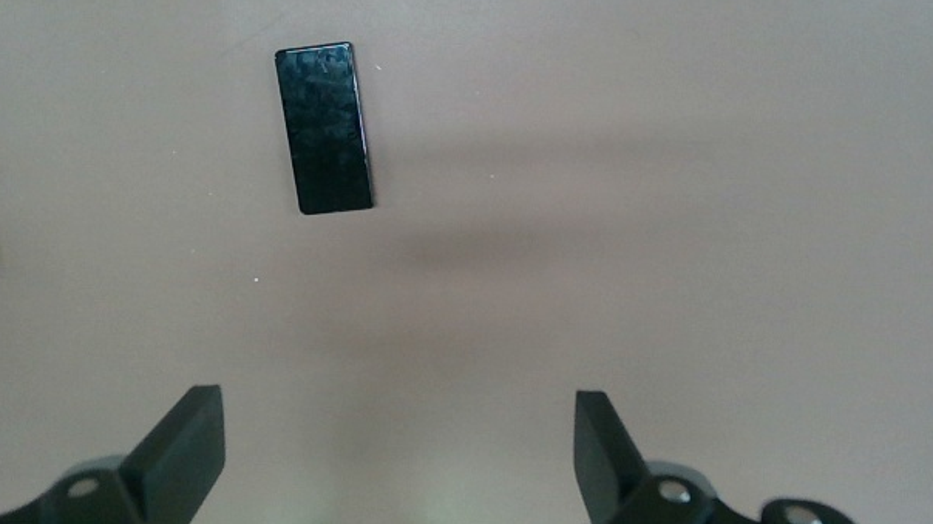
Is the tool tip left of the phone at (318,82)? no
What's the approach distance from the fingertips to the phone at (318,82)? 0.410 m
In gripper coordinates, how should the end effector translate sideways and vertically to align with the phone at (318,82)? left: 0.102 m; up: 0.110 m
